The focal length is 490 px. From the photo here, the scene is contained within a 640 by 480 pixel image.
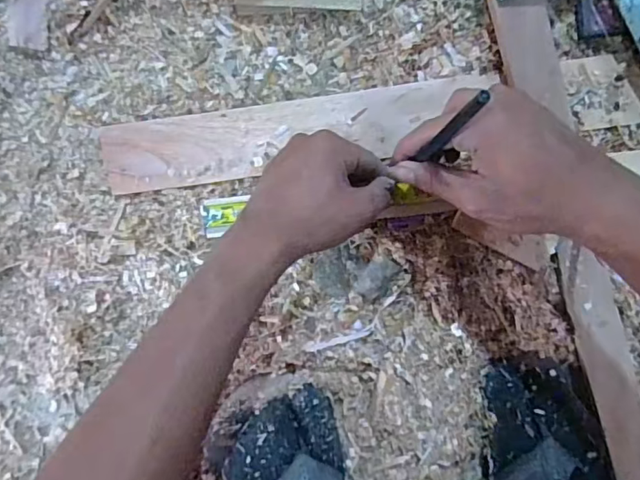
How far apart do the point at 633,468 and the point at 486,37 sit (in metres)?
0.387

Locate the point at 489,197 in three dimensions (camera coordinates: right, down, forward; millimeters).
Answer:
(101, -25, 296)

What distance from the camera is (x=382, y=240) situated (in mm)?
396

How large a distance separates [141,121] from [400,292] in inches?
9.86

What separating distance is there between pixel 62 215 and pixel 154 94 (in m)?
0.125

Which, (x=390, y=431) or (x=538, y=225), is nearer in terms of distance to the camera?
(x=538, y=225)

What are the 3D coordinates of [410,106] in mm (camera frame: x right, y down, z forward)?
(73, -108, 398)

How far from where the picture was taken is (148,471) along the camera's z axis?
0.843 feet

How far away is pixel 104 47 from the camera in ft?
1.348

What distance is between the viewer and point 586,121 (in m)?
0.400

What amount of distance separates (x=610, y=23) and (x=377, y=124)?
19.6 centimetres

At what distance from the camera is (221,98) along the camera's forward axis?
16.00 inches

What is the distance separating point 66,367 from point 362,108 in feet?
1.043

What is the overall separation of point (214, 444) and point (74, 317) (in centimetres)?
15.7

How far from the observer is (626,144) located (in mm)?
402

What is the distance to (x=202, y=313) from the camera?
288mm

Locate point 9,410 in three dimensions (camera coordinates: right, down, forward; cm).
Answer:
(-26.5, 14.5, 42.4)

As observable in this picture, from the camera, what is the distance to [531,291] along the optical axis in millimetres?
405

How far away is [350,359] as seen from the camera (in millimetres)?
413

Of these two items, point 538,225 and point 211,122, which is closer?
point 538,225
